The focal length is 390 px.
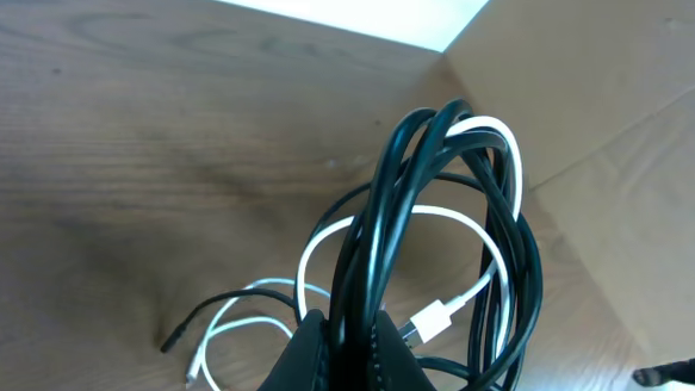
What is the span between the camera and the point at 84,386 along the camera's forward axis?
0.883 feet

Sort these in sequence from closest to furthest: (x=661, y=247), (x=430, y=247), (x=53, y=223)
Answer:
(x=53, y=223) → (x=430, y=247) → (x=661, y=247)

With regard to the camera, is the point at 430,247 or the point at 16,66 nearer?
the point at 16,66

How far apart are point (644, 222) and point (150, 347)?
83.2 centimetres

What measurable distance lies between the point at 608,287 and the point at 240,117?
77.8 cm

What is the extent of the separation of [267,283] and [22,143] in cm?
24.6

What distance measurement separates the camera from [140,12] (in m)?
0.488

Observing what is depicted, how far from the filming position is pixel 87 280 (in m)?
0.304

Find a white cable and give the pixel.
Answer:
[514,159]

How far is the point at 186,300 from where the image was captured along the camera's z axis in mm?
337

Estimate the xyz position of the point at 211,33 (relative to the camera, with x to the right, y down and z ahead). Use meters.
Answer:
(-0.190, -0.226, 0.542)

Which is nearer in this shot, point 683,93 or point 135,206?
point 135,206

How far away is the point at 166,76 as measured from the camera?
45.6 centimetres

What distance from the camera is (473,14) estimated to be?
3.015 feet

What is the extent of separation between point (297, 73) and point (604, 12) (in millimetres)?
597

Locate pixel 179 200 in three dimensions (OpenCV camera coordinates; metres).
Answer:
(-0.166, 0.005, 0.383)

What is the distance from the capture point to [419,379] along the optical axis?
2.49 inches

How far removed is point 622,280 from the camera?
2.476 feet
